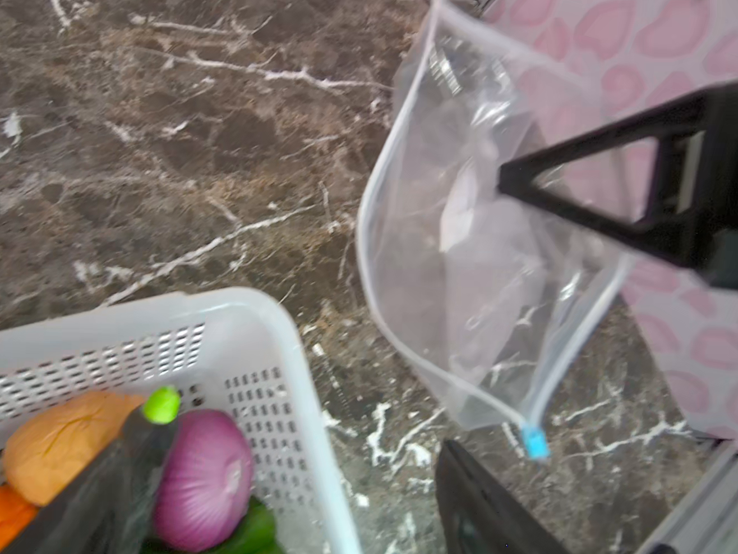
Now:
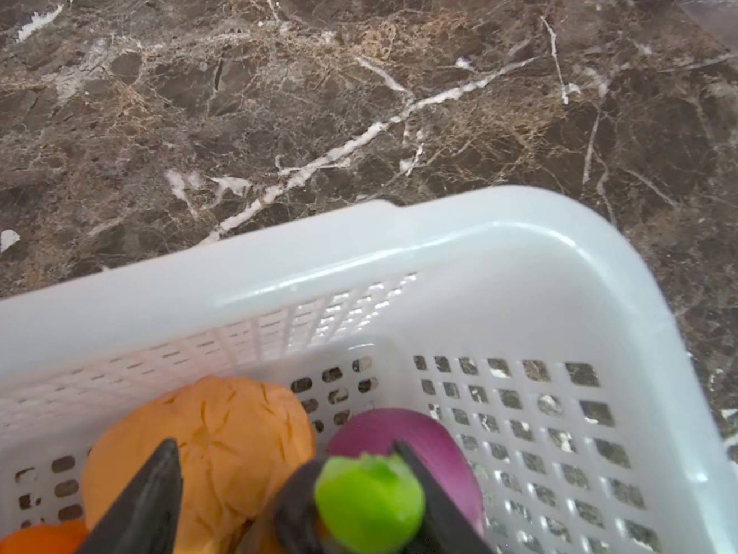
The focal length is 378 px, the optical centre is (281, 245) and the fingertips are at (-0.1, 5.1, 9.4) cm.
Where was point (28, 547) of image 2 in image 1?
out of view
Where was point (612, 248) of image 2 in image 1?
[279, 316]
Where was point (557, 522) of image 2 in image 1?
[281, 460]
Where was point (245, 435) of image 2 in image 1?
[113, 413]
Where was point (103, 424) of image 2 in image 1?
[12, 430]
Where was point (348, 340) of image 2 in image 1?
[187, 372]
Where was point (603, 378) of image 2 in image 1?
[281, 372]
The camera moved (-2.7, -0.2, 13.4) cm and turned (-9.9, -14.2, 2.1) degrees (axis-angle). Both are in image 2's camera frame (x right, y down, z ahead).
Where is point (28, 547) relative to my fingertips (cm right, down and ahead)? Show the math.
In image 1: out of view, so can't triangulate
Estimated depth ≈ 12.0 cm
Right of the camera ≈ -8.0 cm
Down from the camera ≈ 9.0 cm
From the fingertips = (right, down, depth) - fingertips = (-8.0, 9.0, 12.0) - (-0.1, 5.1, 9.4) = (-7.9, 3.9, 2.6) cm
Is that point where the fingertips would close? no
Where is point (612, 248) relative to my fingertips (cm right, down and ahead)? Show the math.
In image 1: (279, 316)
Lens distortion: small
Corrected for the turn = (279, 316) rotated by (9.9, 14.2, -2.1) degrees = (375, 249)
Disparity in x = 375 - 612 = -237 px
Pixels from centre = 375 - 281 = 94 px
Depth = (focal length × move right - pixels from centre × move ahead) / disparity = (378 × (-2.7) - 94 × 13.4) / (-237) = (-1020.6 - 1259.6) / (-237) = -2280.2 / (-237) = 9.6 cm
Right of the camera = (x - centre x) × depth / focal length = (612 - 281) × 9.6 / 378 = 8.4 cm
Down from the camera = (y - centre y) × depth / focal length = (248 - 245) × 9.6 / 378 = 0.1 cm
From the fingertips = (right, down, depth) - fingertips = (8.4, 0.1, 9.6) - (-0.1, 5.1, 9.4) = (8.5, -5.0, 0.2) cm
Is that point where the fingertips would close? no
